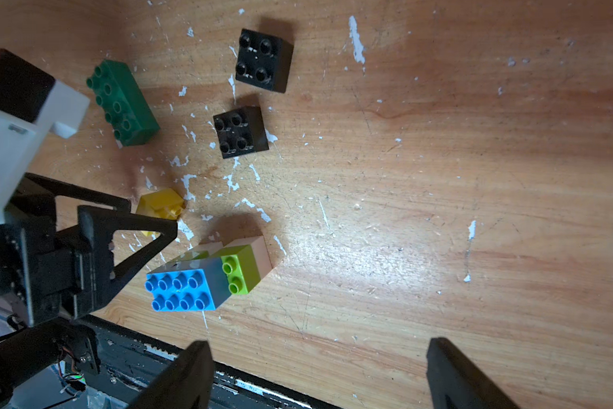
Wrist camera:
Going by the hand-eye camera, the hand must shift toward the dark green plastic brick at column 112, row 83 up.
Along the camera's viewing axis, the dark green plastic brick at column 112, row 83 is 23.3 cm out.
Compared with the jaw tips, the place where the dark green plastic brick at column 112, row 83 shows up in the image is higher.
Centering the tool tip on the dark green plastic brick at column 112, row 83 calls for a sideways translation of 18.4 cm to the left.
